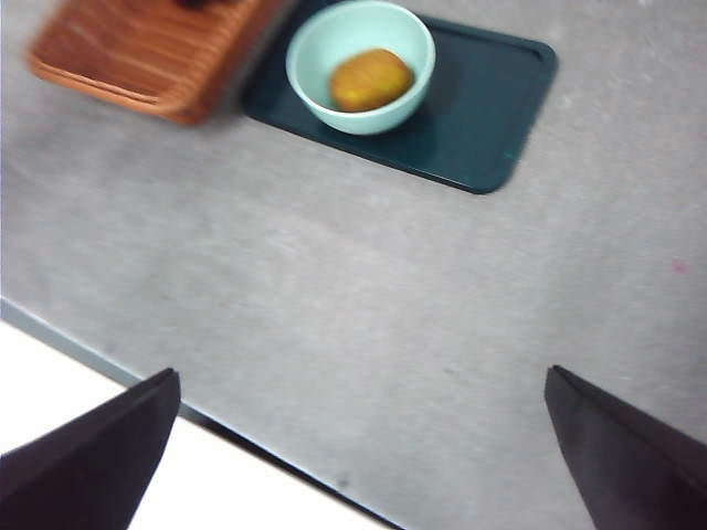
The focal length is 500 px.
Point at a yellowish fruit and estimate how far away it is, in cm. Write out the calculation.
Location: (370, 81)
Edge pixels: (331, 99), (404, 62)
Span in the image = sqrt((404 - 331)**2 + (99 - 62)**2) = 82 px
Physical span ~ 6.8 cm
Distance from the camera = focal length * physical span / span in the image = 500 * 6.8 / 82 = 41.5 cm
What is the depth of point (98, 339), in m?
0.415
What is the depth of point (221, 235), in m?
0.434
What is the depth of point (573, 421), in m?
0.107
